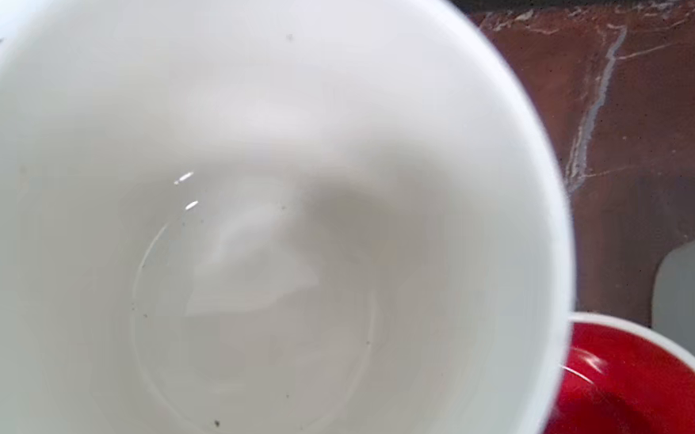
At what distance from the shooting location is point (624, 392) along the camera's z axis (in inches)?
8.81

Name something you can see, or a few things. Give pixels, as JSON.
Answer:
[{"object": "pale lavender mug", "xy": [238, 286]}]

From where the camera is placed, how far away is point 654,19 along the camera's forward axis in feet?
1.001

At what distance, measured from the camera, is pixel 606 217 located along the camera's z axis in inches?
10.81

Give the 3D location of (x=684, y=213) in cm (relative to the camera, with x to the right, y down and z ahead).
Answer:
(14.1, 0.1, 27.2)

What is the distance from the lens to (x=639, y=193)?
0.277 m

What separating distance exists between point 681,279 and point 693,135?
0.076 metres

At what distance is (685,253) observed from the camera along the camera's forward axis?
24.5 cm

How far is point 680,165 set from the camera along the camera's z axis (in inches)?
11.01

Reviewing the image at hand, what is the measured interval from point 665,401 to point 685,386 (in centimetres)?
2.1

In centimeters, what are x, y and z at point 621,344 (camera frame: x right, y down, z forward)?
(8.3, 3.9, 18.9)

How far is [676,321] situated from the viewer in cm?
23.6

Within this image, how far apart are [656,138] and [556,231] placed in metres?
0.241

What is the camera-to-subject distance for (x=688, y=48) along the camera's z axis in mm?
297

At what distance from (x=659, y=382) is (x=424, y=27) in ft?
0.534
